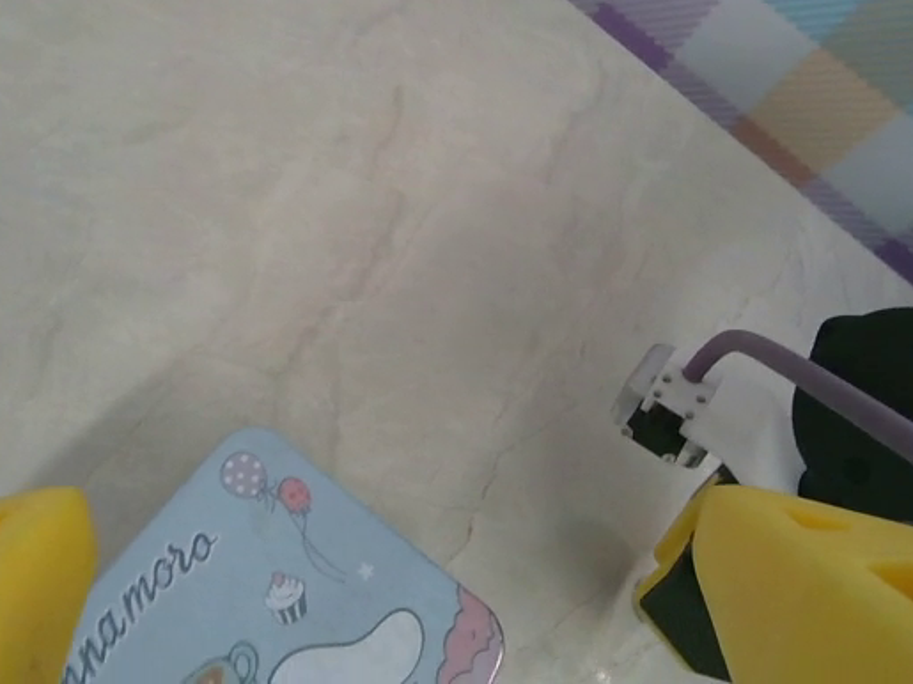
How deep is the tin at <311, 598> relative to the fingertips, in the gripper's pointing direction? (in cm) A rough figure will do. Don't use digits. nine centimetres
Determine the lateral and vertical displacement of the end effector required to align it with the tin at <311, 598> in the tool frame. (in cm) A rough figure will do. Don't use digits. three centimetres to the left; fourteen centimetres down
